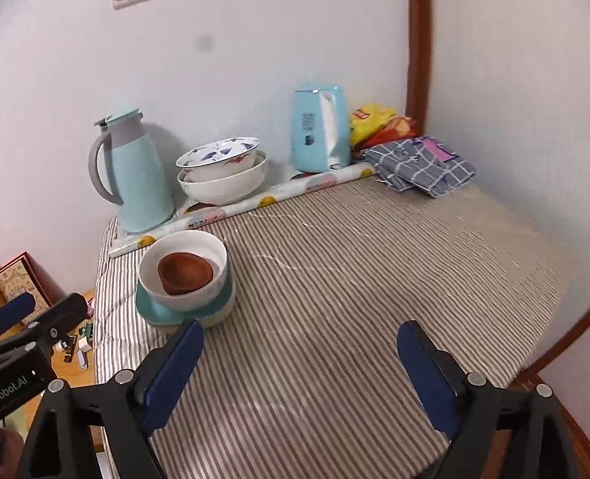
Q: Does the camera see point (175, 102) from a shorter distance than point (356, 47)? (Y/N)
A: Y
Q: quick q: point (477, 300) farther from cam than point (220, 58)? (Y/N)
A: N
Q: how far apart point (356, 47) and point (175, 102)
(Unit: centimetres) Leave out the unit.
A: 50.5
